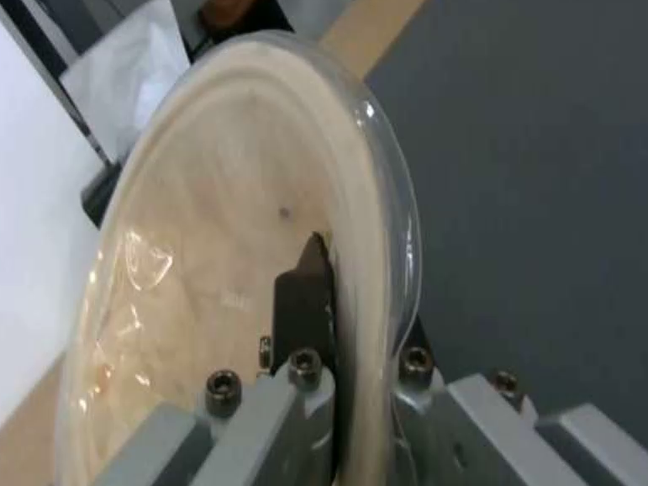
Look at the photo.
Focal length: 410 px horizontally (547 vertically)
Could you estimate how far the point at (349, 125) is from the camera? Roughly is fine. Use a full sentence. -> Seen from the camera, the point at (349, 125) lies at a depth of 0.12 m.
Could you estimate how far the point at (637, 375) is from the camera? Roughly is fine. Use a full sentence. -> Seen from the camera, the point at (637, 375) lies at a depth of 0.12 m.
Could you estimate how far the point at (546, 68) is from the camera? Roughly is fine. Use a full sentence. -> Seen from the camera, the point at (546, 68) lies at a depth of 0.24 m.
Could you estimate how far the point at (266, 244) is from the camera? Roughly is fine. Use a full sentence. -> Seen from the camera, the point at (266, 244) lies at a depth of 0.15 m.
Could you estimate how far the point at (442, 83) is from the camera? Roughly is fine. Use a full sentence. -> Seen from the camera, the point at (442, 83) lies at a depth of 0.30 m.
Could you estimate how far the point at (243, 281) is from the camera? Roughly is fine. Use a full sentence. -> Seen from the camera, the point at (243, 281) lies at a depth of 0.16 m.
